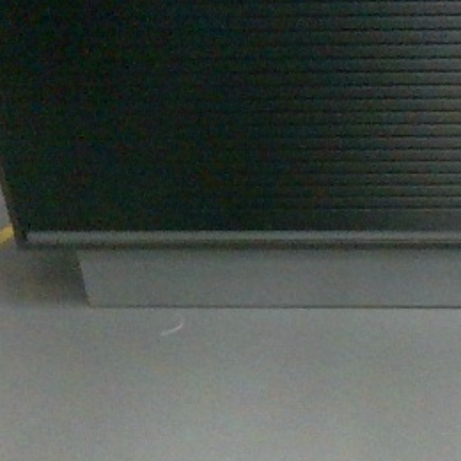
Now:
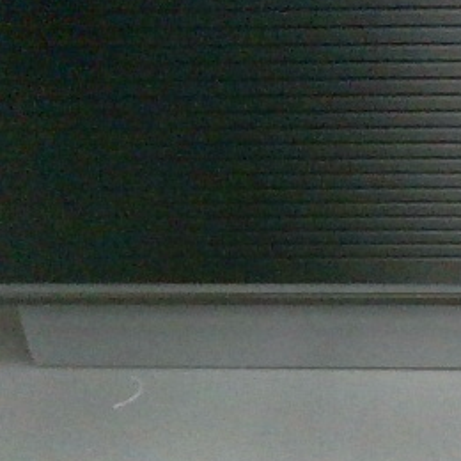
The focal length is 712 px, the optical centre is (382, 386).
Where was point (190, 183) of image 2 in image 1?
[228, 145]
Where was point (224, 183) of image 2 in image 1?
[255, 145]
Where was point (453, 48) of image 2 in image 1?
[444, 33]
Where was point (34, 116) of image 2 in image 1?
[101, 88]
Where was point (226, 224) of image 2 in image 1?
[256, 179]
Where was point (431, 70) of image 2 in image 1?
[426, 50]
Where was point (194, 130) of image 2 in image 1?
[232, 100]
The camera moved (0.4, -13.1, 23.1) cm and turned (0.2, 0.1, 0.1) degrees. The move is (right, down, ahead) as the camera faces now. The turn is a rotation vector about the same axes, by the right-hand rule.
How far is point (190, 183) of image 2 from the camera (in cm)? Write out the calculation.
Same point in image 1: (228, 145)
Lens distortion: small
Corrected for the turn = (228, 145) rotated by (-0.2, -0.1, -0.1) degrees = (226, 148)
Disparity in x = 226 − 190 = 36 px
Pixels from centre = 226 − 382 = -156 px
Depth = (focal length × move right − pixels from centre × move ahead) ÷ disparity = (712 × 0.4 − (-156) × 23.1) ÷ 36 = (284.8 − (-3603.6)) ÷ 36 = 3888.4 ÷ 36 = 108.0 cm
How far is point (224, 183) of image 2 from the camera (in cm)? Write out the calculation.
Same point in image 1: (255, 145)
Lens distortion: small
Corrected for the turn = (255, 145) rotated by (-0.2, -0.1, -0.1) degrees = (253, 148)
Disparity in y = 148 − 183 = -35 px
Pixels from centre = 148 − 386 = -238 px
Depth = (focal length × move down − pixels from centre × move ahead) ÷ disparity = (712 × (-13.1) − (-238) × 23.1) ÷ (-35) = (-9327.2 − (-5497.8)) ÷ (-35) = -3829.4 ÷ (-35) = 109.4 cm
